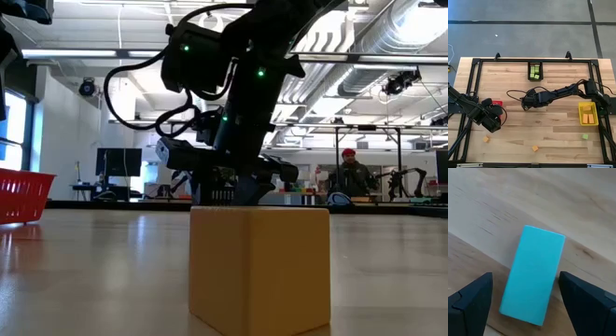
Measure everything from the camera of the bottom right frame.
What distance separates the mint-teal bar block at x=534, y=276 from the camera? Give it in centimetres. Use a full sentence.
The distance between the lens and the mint-teal bar block at x=534, y=276 is 9.7 centimetres.

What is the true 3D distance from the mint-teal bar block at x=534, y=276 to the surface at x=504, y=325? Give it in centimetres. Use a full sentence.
Measured point to point, the mint-teal bar block at x=534, y=276 and the surface at x=504, y=325 are 4.5 centimetres apart.

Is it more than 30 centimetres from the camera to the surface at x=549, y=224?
No.

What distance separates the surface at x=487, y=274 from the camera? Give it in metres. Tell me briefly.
The surface at x=487, y=274 sits 0.098 metres from the camera.

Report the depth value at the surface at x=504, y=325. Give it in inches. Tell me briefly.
The depth of the surface at x=504, y=325 is 4.3 inches.

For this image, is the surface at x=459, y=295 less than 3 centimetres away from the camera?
No.

